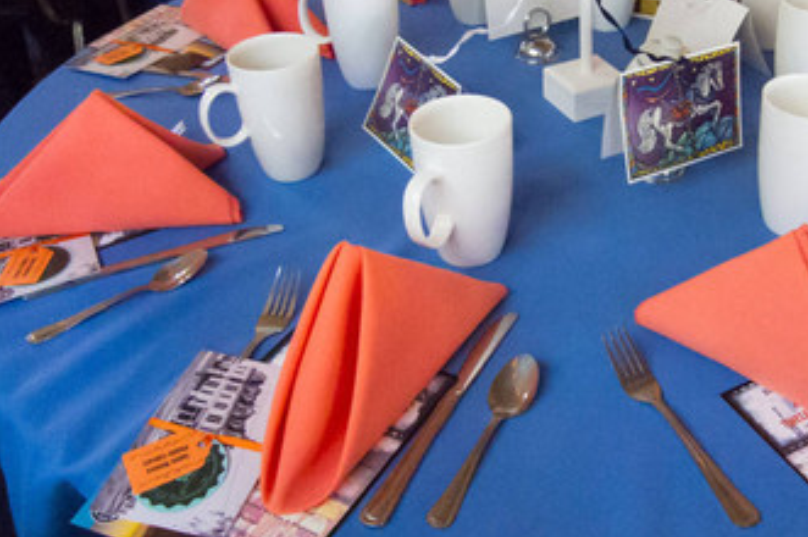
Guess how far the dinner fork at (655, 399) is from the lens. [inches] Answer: It's roughly 27.1 in from the lens.
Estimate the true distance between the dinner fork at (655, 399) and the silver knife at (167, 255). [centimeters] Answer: Roughly 39.1 cm.
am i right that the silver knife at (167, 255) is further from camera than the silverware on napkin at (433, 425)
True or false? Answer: True.
